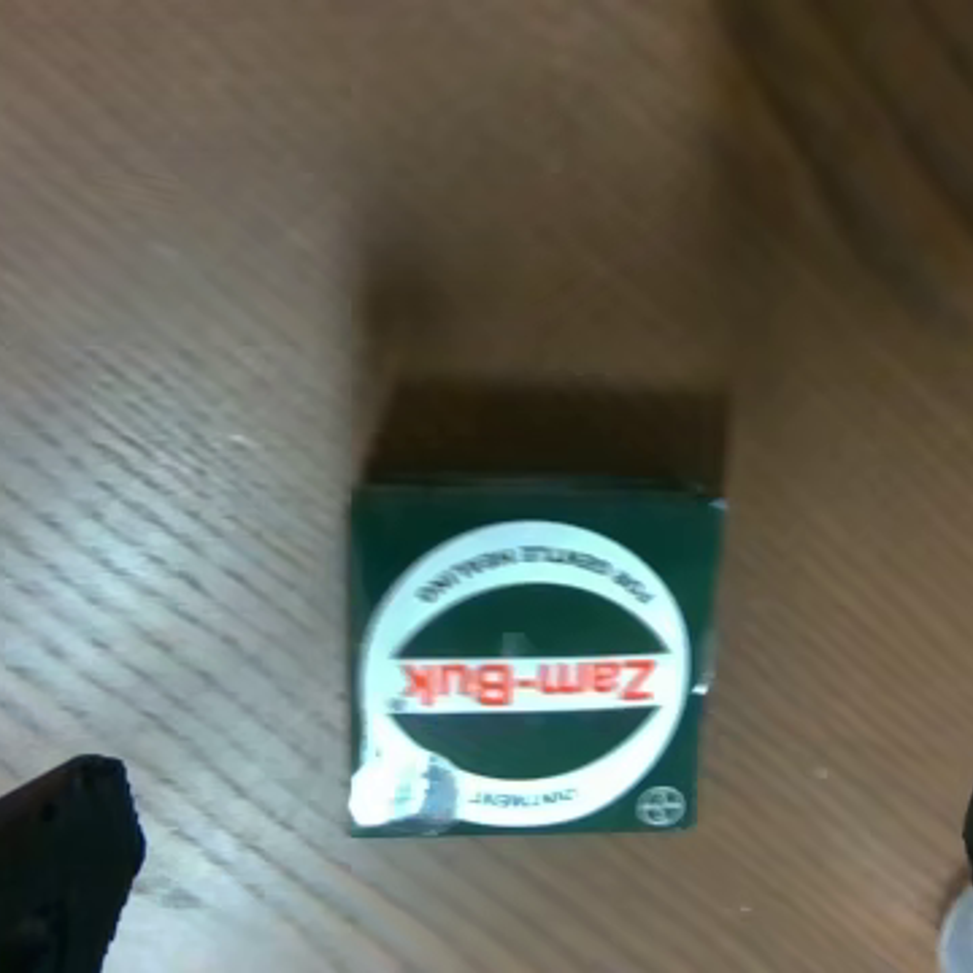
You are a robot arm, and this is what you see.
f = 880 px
<question>how far is the small dark green Zam-Buk box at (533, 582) in front of gripper along the direction its pointing
Reply in plain English.</question>
<answer>Looking down the gripper's axis, the fingertips are behind the small dark green Zam-Buk box by 0.050 m.</answer>
